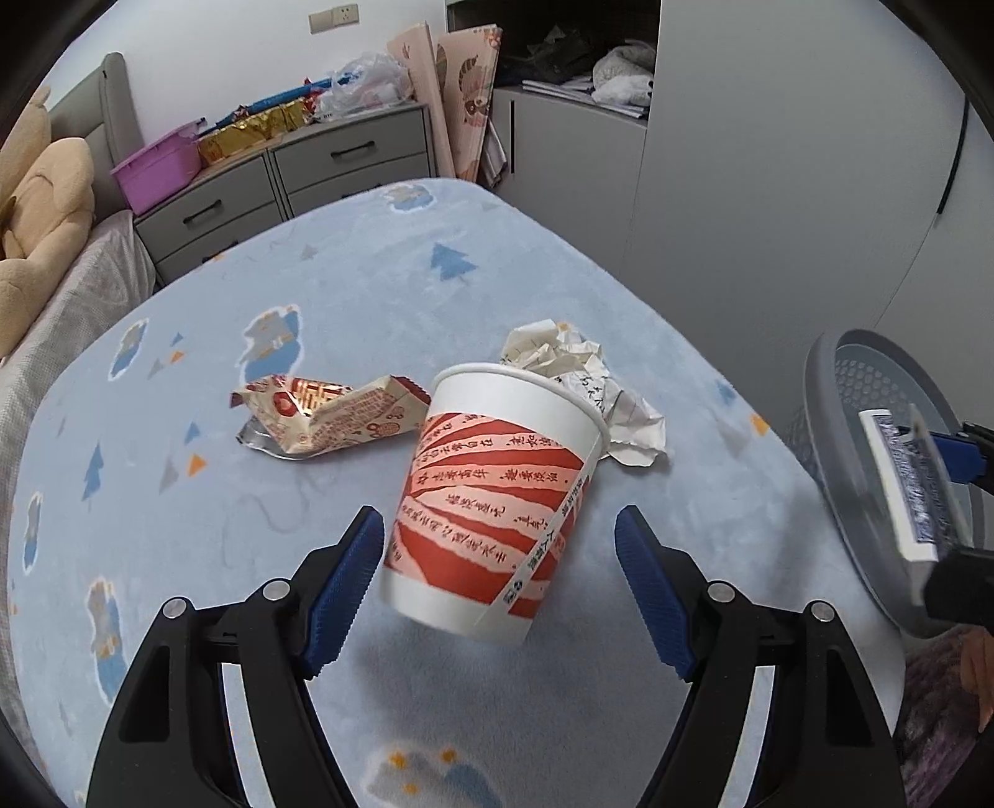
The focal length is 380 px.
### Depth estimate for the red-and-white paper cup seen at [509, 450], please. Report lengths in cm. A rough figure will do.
11 centimetres

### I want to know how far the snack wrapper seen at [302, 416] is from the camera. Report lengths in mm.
172 millimetres

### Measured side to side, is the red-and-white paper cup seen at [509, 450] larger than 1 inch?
Yes

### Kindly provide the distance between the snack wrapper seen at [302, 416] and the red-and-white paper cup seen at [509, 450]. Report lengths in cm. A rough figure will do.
12 centimetres

